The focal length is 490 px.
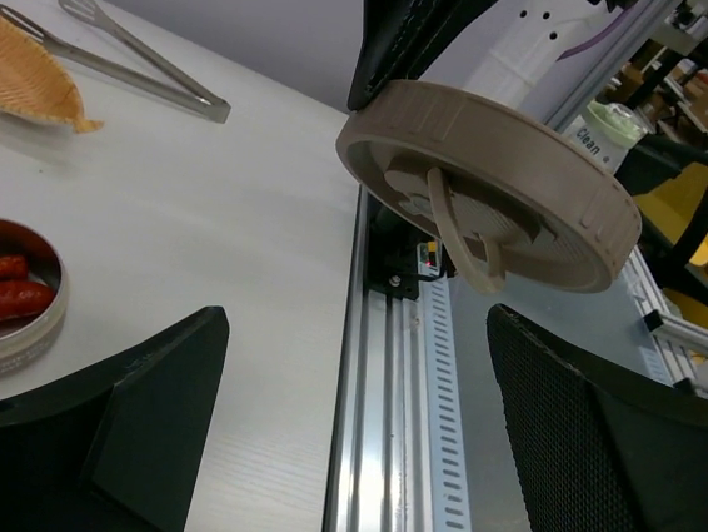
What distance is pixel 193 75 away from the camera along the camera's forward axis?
667 millimetres

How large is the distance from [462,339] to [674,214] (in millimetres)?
1394

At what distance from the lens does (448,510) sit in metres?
0.435

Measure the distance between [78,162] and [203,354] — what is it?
44.9 cm

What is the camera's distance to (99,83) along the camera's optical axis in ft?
1.876

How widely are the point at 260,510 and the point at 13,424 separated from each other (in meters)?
0.346

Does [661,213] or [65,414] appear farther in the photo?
[661,213]

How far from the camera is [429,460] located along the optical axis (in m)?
0.457

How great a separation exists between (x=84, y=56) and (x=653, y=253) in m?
1.578

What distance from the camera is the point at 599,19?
447mm

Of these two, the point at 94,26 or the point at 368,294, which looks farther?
the point at 94,26

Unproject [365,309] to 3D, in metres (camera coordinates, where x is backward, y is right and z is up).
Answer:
(-0.543, 0.013, -0.048)

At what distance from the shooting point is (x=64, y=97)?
497 millimetres

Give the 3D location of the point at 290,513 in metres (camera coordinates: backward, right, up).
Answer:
(-0.373, -0.048, -0.188)

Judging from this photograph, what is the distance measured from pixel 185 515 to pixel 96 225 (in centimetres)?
40.0

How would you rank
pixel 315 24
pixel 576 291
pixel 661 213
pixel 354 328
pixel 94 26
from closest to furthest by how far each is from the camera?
pixel 576 291 → pixel 354 328 → pixel 94 26 → pixel 315 24 → pixel 661 213

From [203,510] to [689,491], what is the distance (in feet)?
1.164

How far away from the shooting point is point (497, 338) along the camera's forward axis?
0.458 ft

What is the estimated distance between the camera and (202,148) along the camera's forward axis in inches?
22.96

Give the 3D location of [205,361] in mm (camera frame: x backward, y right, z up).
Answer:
(-131, -40, -25)

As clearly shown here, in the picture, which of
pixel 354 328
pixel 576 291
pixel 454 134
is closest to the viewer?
pixel 454 134

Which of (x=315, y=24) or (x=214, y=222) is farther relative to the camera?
(x=315, y=24)

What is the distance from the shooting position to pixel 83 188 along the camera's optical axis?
46.9cm
